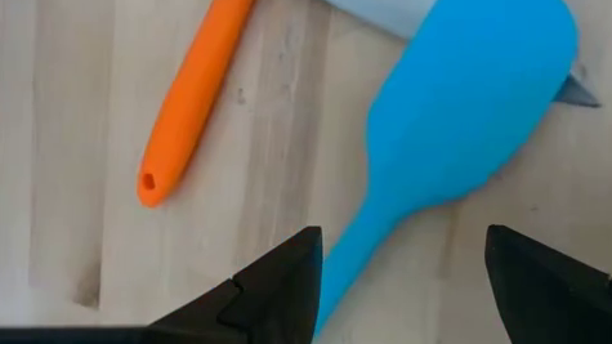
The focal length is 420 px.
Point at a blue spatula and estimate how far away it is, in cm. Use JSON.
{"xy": [465, 90], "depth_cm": 10.6}
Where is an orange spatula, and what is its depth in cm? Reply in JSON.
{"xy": [200, 66], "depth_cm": 13.5}
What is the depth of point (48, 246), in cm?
18.5
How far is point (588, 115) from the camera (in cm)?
10.6
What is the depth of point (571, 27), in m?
0.100
